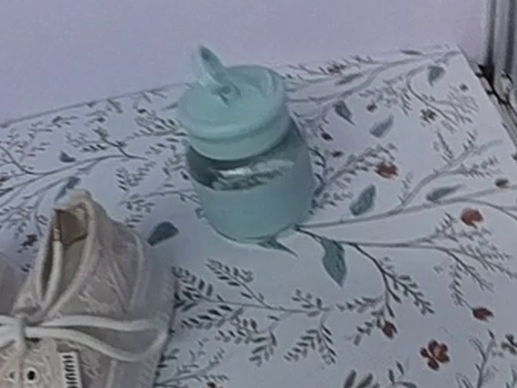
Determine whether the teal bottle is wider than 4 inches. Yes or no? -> No.
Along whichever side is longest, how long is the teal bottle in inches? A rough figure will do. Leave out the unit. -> 5
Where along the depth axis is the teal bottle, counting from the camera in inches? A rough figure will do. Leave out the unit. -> 12
